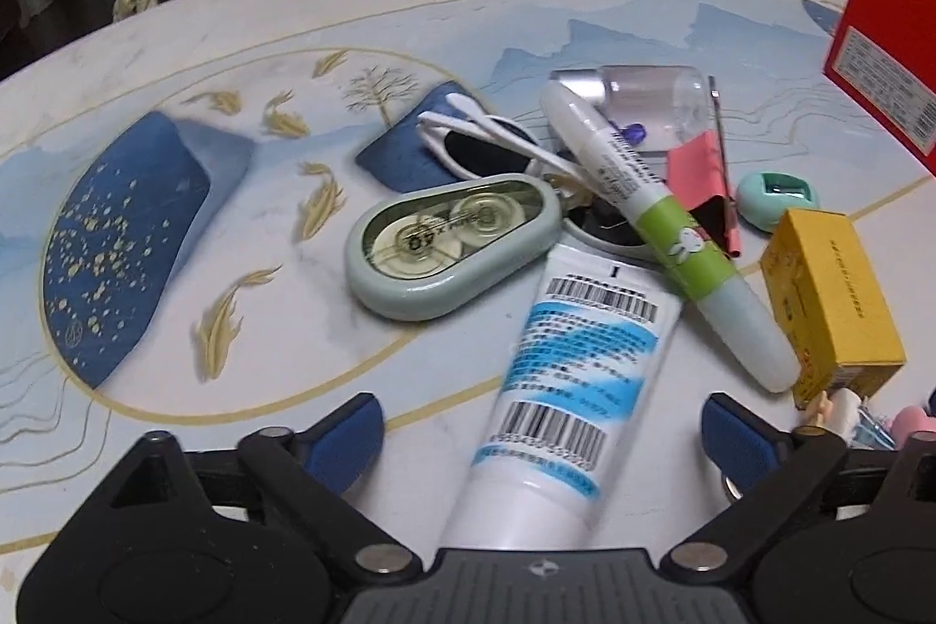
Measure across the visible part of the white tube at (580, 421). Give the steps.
Actual size ≈ 3.8 cm
Edge pixels: (500, 391), (627, 439)
Apparent size = √((627 − 500)² + (439 − 391)²) = 136 px
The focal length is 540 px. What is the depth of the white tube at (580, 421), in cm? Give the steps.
Distance = focal length × actual size / apparent size = 540 × 3.8 / 136 = 15.1 cm
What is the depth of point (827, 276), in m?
0.168
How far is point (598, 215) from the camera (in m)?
0.213
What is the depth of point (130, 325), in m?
0.167
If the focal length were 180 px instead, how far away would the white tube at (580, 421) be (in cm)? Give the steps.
Distance = focal length × actual size / apparent size = 180 × 3.8 / 136 = 5.0 cm
